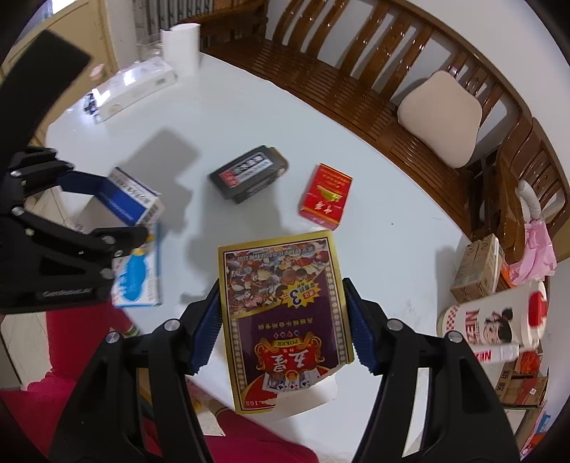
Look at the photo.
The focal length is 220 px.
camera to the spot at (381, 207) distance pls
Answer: 337 millimetres
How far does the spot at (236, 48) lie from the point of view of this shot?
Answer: 890 millimetres
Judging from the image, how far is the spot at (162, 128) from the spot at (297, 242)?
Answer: 359 millimetres
